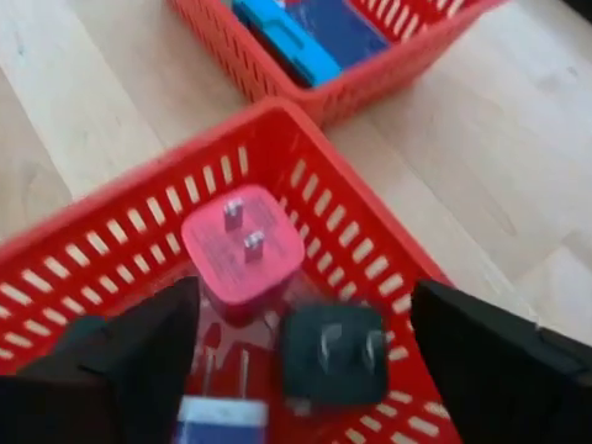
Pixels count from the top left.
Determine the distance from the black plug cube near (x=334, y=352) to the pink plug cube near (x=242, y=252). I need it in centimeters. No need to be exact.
4 cm.
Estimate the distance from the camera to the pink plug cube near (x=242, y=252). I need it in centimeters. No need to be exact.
13 cm.
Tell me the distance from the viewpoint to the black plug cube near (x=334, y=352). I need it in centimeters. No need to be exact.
12 cm.
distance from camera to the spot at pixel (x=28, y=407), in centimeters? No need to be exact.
4 cm.
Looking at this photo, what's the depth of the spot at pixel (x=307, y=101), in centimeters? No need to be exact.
14 cm.
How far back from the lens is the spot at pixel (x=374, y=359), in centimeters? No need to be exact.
12 cm.
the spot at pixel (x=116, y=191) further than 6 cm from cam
Yes.
